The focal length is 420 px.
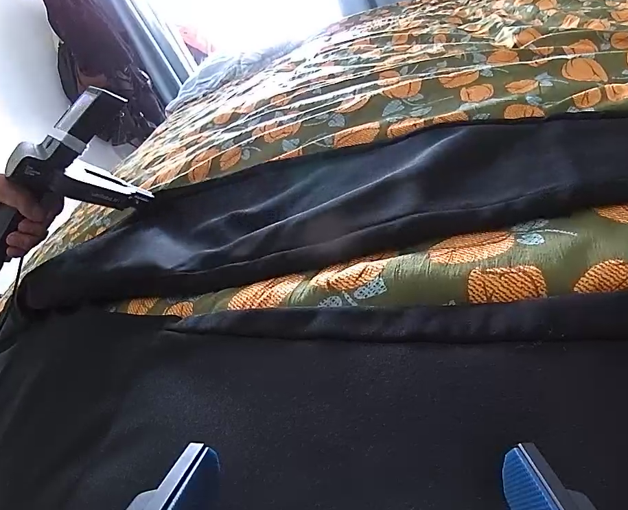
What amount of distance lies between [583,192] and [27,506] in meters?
0.338

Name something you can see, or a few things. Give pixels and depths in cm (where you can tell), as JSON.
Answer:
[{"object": "orange-patterned green bedspread", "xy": [626, 48]}, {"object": "smooth black fabric pants", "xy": [421, 412], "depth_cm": 12.2}]

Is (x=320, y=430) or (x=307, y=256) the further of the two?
(x=307, y=256)

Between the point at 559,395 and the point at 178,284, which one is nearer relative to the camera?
the point at 559,395

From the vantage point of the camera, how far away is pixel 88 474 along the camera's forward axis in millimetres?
162

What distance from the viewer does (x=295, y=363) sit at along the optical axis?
166 millimetres

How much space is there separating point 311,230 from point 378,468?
0.162m

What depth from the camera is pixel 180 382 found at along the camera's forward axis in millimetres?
188

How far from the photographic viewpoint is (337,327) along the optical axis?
17.6cm

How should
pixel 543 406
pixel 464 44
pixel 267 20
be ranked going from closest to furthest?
pixel 543 406, pixel 464 44, pixel 267 20

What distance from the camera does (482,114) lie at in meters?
0.323

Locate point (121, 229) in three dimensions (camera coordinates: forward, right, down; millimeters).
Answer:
(391, -191, -32)

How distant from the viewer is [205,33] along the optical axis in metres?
2.955

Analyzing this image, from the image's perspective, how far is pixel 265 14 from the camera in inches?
104.26

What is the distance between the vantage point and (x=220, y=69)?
134.5cm

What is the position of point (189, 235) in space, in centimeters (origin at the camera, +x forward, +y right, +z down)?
(33.2, -10.0, -1.8)

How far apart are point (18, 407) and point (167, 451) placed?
0.193m

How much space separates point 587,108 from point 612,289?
219mm
